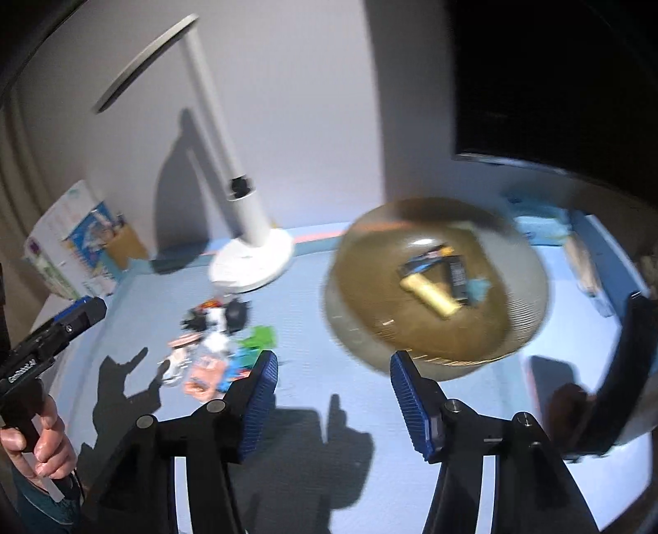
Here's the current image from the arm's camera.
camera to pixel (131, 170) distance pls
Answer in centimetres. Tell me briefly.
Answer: The camera is separated from pixel (131, 170) by 41.7 centimetres.
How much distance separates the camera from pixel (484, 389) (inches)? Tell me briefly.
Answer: In this image, the depth of pixel (484, 389) is roughly 8.5 inches.
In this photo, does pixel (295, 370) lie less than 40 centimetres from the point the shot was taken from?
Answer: Yes.
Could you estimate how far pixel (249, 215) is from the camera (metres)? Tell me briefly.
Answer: The z-distance from the camera to pixel (249, 215) is 0.407 metres.
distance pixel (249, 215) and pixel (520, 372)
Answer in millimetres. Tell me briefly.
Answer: The actual distance between pixel (249, 215) and pixel (520, 372) is close to 451 millimetres.
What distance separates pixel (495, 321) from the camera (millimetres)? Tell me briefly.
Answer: Pixel (495, 321) lies at roughly 271 millimetres from the camera.
